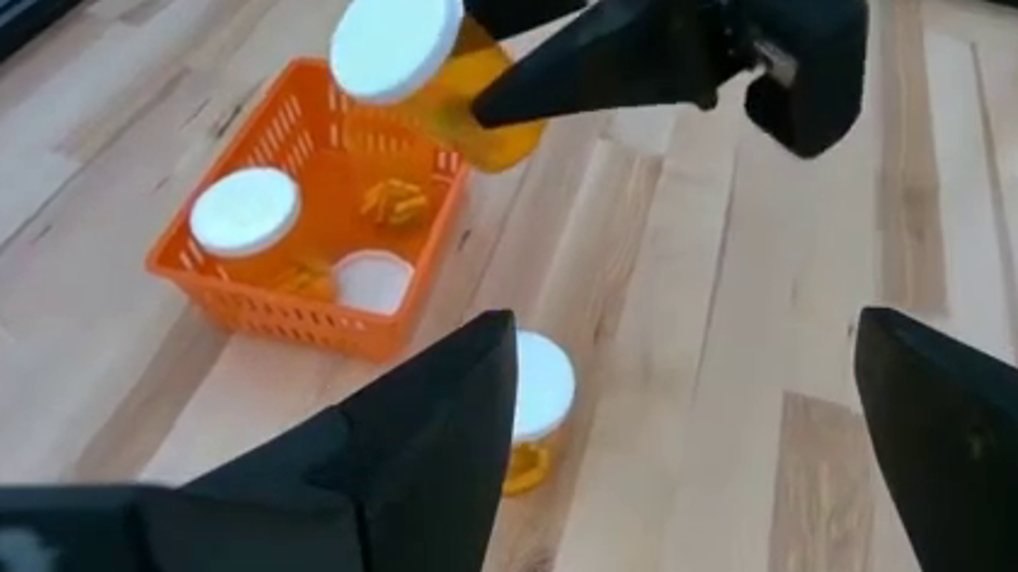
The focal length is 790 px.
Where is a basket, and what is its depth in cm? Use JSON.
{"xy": [292, 132], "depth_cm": 41.7}
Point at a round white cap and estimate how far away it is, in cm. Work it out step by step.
Position in the image: (546, 372)
Endpoints: (542, 436), (547, 337)
Apparent size = sqrt((547 - 542)^2 + (436 - 337)^2) = 99 px
Physical size ≈ 4.0 cm
Distance = focal length * physical size / apparent size = 790 * 4.0 / 99 = 31.9 cm
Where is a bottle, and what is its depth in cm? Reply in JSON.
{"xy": [415, 56], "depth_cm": 22.6}
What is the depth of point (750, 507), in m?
0.348
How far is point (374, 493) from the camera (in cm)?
6.1
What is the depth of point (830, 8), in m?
0.212
